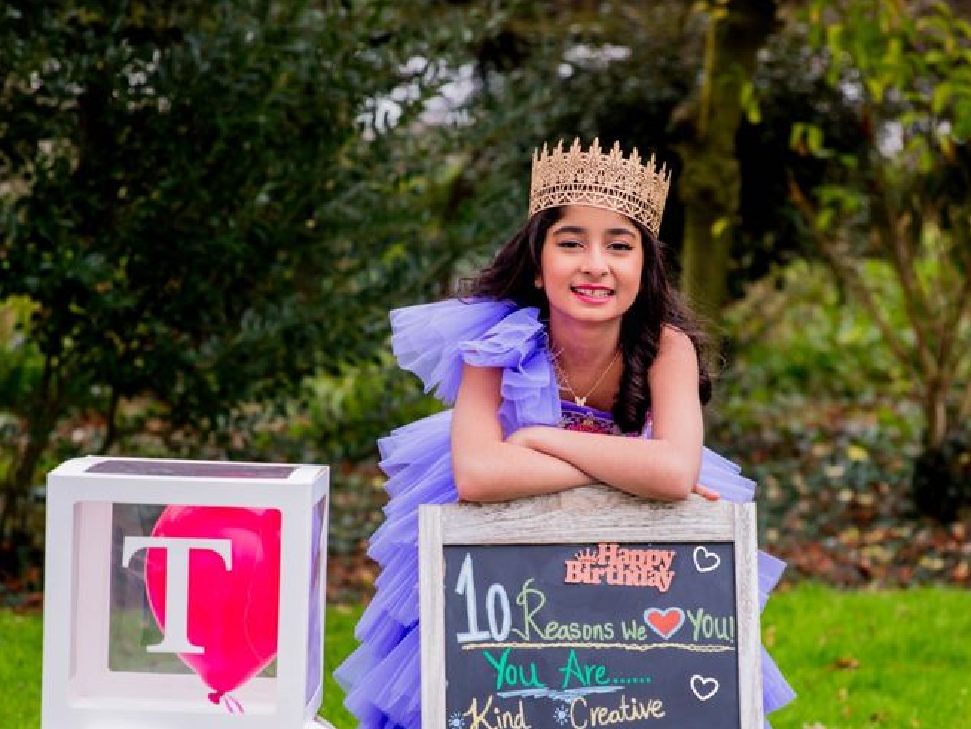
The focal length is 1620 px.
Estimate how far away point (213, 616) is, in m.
2.76
